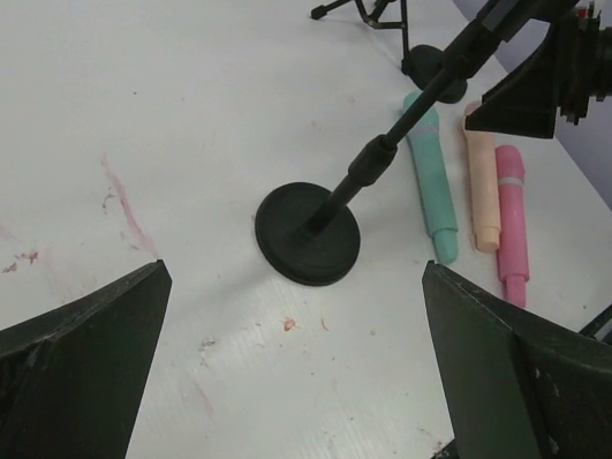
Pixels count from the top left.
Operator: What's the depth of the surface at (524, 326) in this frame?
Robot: About 0.091 m.
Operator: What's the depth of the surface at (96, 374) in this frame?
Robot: About 0.103 m.
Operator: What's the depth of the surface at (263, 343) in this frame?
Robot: About 0.384 m.
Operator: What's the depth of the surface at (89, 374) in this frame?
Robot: About 0.099 m.
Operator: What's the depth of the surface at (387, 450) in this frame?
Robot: About 0.385 m.
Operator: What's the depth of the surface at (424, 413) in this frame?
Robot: About 0.415 m.
